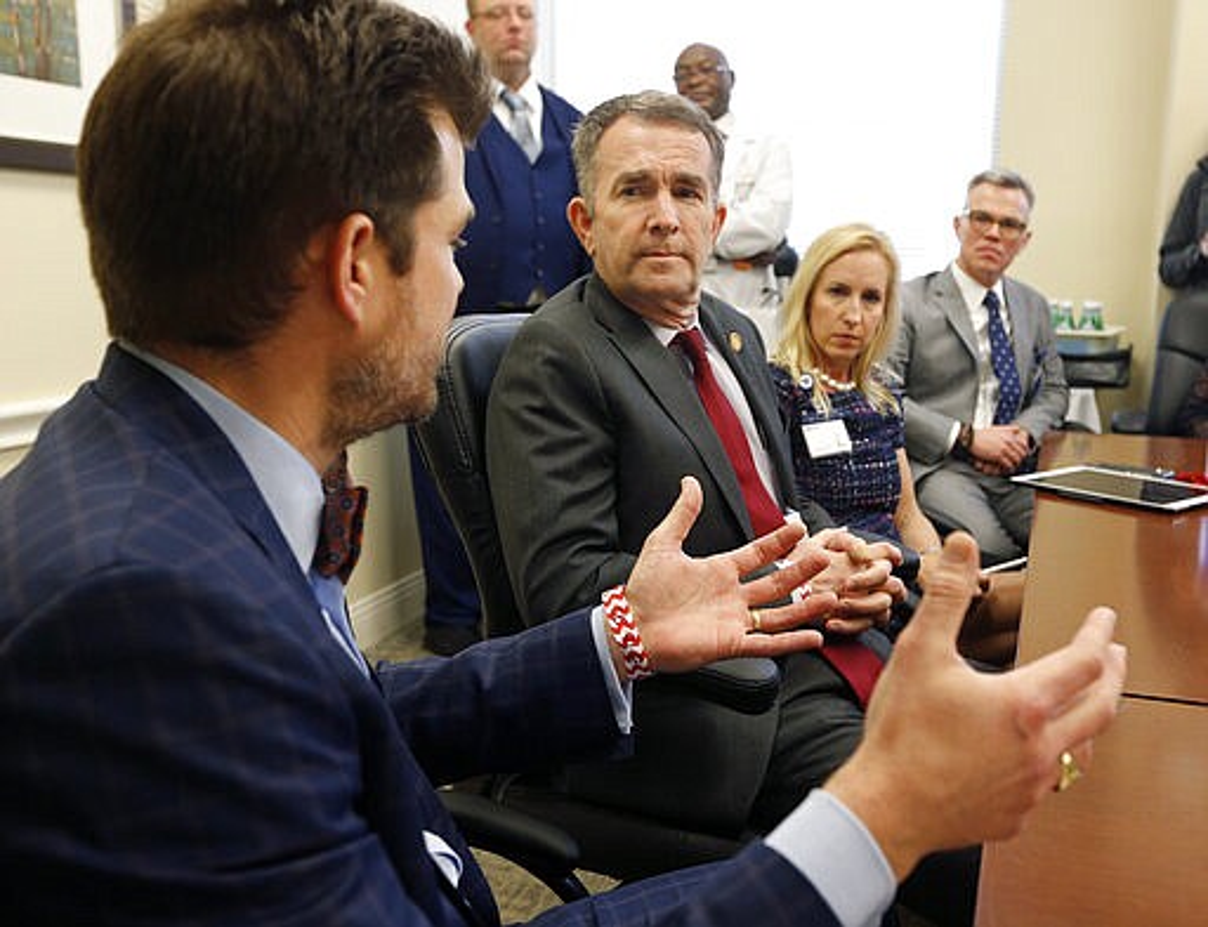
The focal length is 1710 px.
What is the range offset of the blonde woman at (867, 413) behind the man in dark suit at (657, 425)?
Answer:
Roughly 1.8 feet.
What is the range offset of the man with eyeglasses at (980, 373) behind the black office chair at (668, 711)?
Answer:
Roughly 5.1 feet.
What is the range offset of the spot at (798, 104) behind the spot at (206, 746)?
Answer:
Roughly 11.2 feet.
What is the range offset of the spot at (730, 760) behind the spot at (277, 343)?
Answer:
Roughly 1.5 feet.
